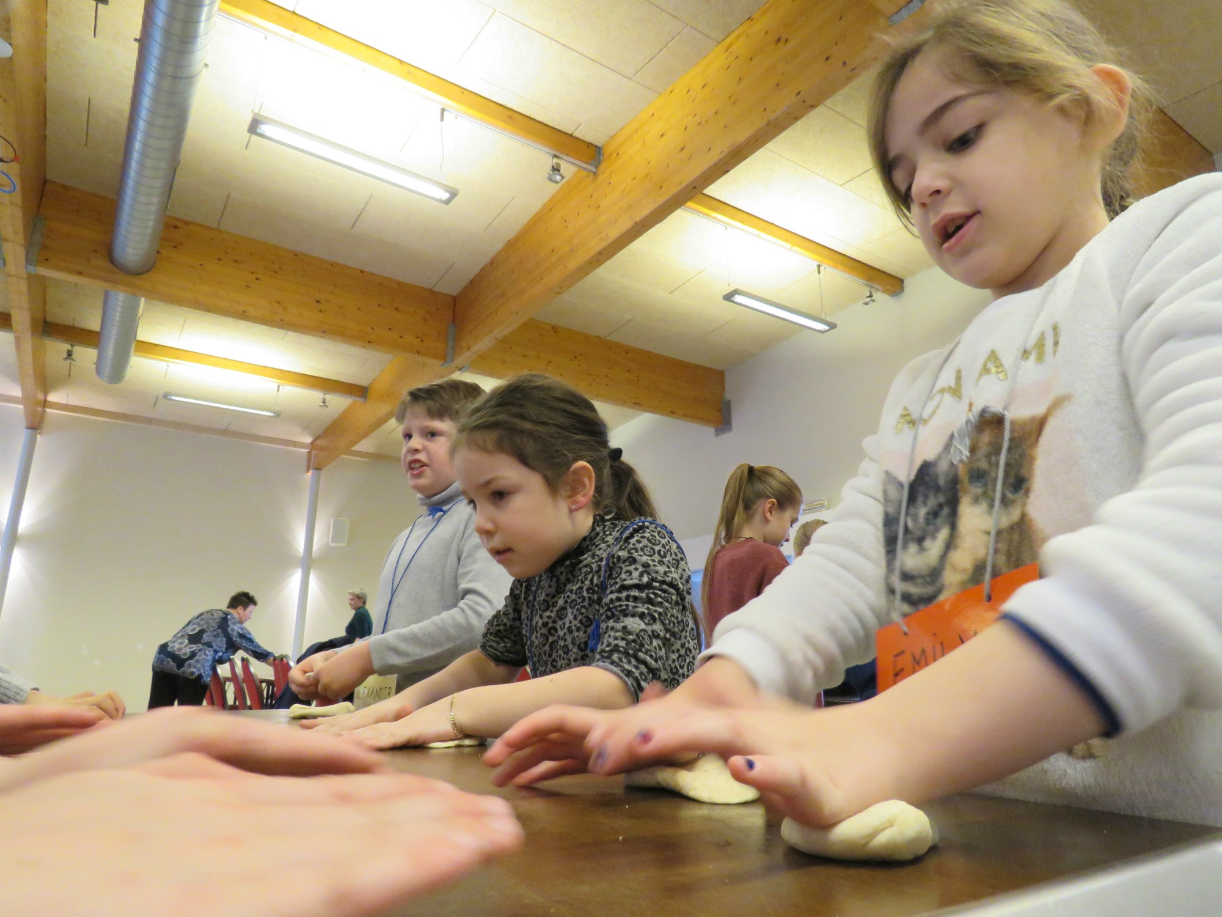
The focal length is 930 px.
[INFO] farther item, the flattened dough piece seen at (867, 834) vs the girl in patterned top seen at (559, 572): The girl in patterned top
[INFO] range the flattened dough piece seen at (867, 834) to the girl in patterned top seen at (559, 572): 768 mm
[INFO] point (1216, 765) depth: 531 mm
[INFO] point (1047, 97)/point (1106, 416) farther from lens: Point (1047, 97)
